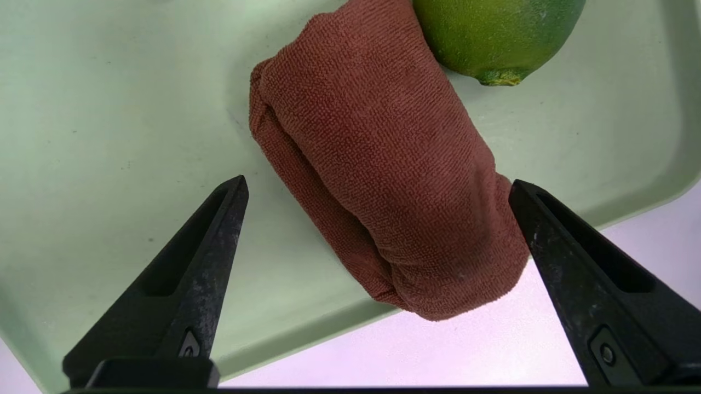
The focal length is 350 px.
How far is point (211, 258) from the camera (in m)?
0.088
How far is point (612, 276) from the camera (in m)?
0.081
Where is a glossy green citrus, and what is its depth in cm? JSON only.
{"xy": [493, 39], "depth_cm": 12.4}
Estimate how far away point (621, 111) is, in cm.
18.3
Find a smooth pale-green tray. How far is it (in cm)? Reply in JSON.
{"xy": [109, 109], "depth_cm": 17.3}
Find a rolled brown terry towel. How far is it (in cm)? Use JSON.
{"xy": [378, 186], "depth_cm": 12.5}
